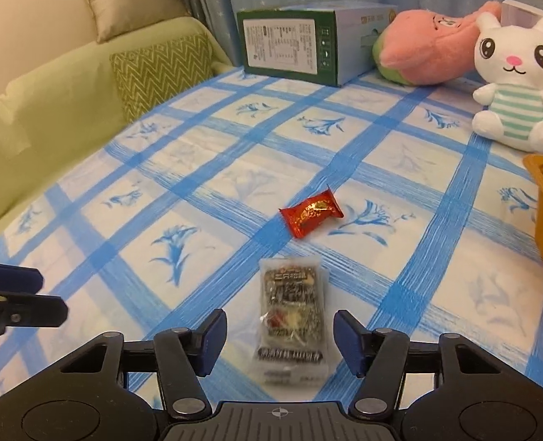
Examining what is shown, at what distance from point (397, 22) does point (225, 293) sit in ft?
1.577

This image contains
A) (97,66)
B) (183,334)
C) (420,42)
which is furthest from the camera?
(97,66)

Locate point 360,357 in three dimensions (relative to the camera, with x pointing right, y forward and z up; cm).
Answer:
(2.9, 9.1, -4.4)

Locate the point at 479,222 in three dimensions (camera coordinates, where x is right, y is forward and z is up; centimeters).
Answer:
(17.9, 22.7, 0.1)

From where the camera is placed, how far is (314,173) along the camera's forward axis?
30.1 centimetres

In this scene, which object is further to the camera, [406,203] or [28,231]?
[28,231]

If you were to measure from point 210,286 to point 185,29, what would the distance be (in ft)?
4.279

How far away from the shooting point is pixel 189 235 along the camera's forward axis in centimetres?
26.7

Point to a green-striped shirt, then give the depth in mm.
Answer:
(520, 112), 257 mm

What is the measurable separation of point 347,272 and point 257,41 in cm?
45.2

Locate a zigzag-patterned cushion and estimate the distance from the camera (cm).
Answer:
(156, 70), 103.8 cm

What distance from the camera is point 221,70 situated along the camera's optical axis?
4.000 feet

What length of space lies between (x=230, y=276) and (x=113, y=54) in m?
1.228

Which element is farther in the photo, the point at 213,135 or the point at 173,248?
the point at 213,135

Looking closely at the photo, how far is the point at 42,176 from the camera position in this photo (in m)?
1.029

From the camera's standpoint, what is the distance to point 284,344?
164 millimetres

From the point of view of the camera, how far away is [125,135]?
43.8 centimetres

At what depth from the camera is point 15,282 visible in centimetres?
15.0

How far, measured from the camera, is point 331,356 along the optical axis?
17.4 centimetres
